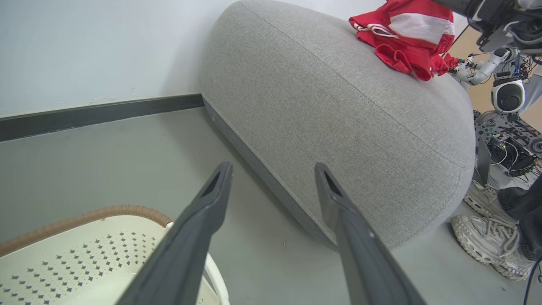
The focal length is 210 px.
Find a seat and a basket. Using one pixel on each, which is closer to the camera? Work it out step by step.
Seat: pixel (338, 106), depth: about 30.4 cm
Basket: pixel (85, 254), depth: about 24.6 cm
Depths: 24.6 < 30.4
Closer to the camera: basket
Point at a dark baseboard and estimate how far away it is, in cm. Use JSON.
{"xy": [105, 112], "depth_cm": 45.3}
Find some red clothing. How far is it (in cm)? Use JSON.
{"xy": [407, 38], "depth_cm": 34.8}
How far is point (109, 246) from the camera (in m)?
0.262
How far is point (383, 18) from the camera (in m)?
0.359
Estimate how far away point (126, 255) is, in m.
0.287
